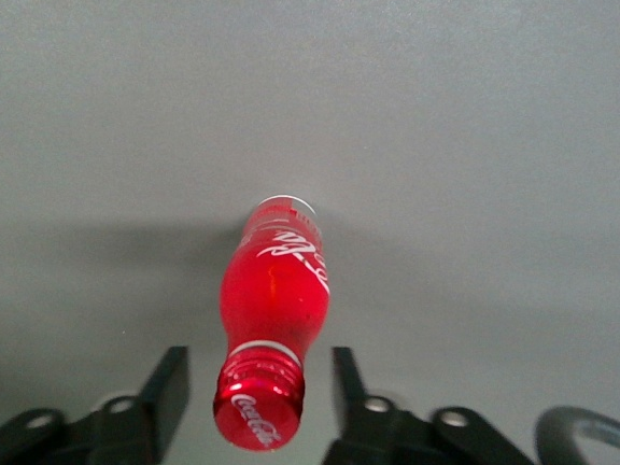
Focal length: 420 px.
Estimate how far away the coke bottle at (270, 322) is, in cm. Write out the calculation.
Physical size: about 4.2 cm
Edges: (222, 320), (322, 326)
Size in the image = sqrt((322 - 222)^2 + (326 - 320)^2) = 100 px
Depth = focal length * physical size / size in the image = 420 * 4.2 / 100 = 17.6 cm
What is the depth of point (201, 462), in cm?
36.0
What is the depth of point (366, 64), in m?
0.27
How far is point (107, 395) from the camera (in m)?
0.34
